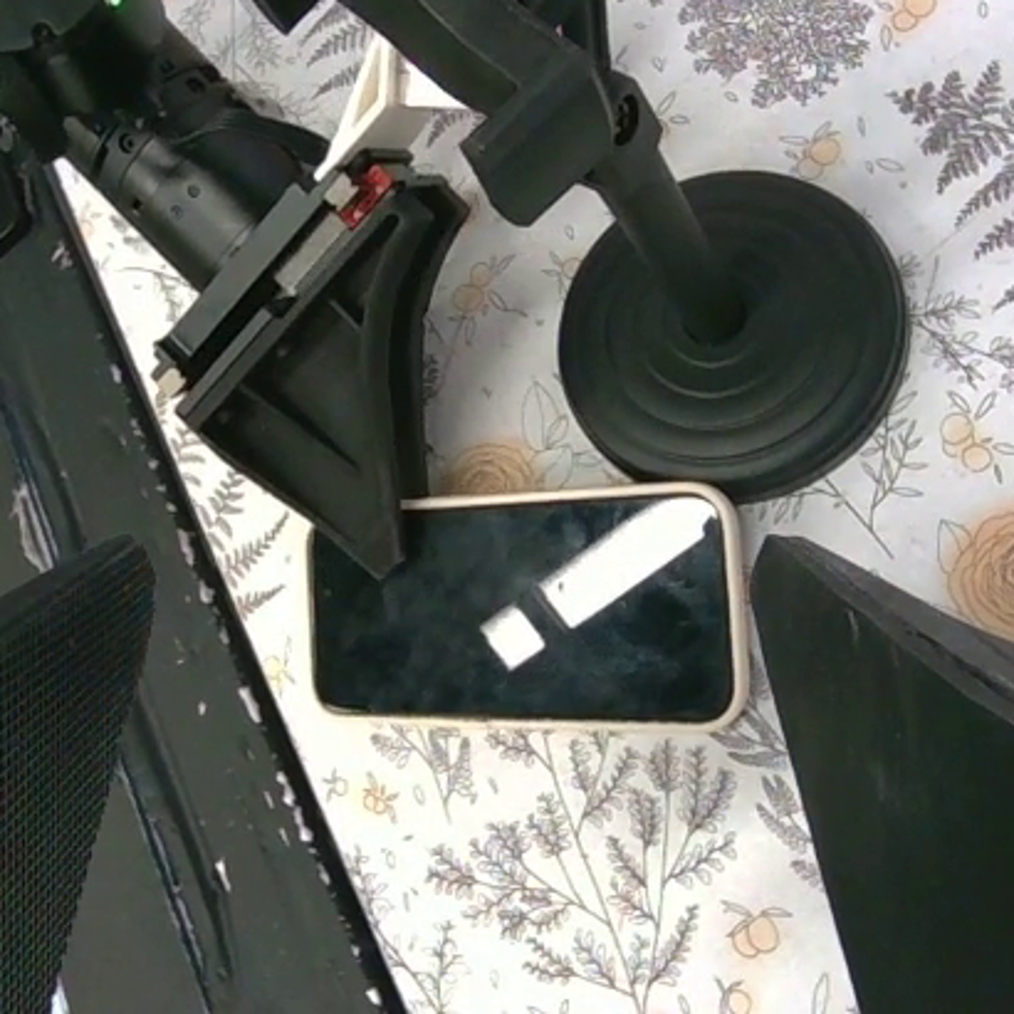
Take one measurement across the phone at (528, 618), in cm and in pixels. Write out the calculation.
Real size ≈ 7.2 cm
Edge pixels: (528, 495), (528, 723)
Size in the image = 723 - 495 = 228 px
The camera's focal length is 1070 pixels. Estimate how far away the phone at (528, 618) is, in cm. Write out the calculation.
Distance = focal length × real size / size in the image = 1070 × 7.2 / 228 = 33.8 cm
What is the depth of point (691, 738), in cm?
32.8
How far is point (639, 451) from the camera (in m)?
0.348
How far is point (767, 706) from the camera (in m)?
0.320
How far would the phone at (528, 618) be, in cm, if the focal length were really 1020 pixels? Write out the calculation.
Distance = focal length × real size / size in the image = 1020 × 7.2 / 228 = 32.2 cm
